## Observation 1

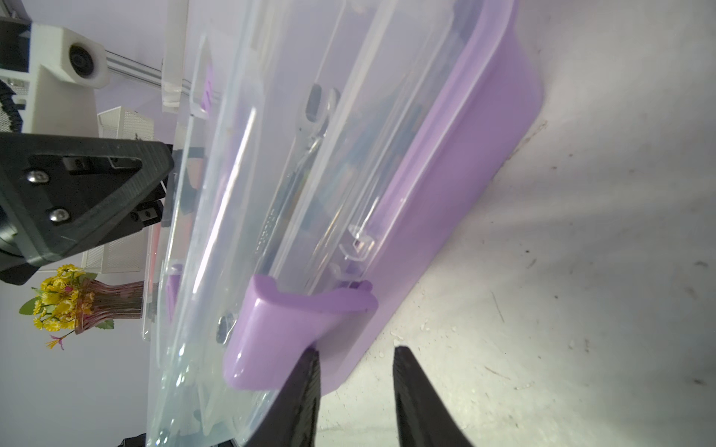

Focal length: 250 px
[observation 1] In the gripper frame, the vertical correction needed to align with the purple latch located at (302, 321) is 0.8 inches up.
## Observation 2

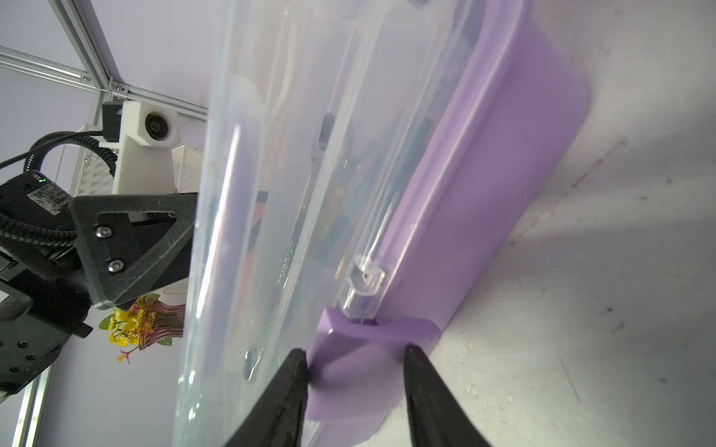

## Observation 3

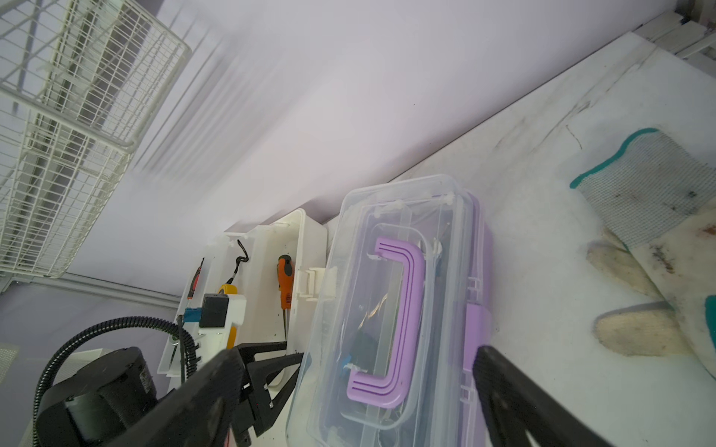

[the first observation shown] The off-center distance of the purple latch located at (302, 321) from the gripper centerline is 0.7 inches to the left.
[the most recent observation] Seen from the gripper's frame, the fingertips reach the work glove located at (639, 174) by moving 9.1 inches to the right, 1.1 inches up and 5.4 inches forward.
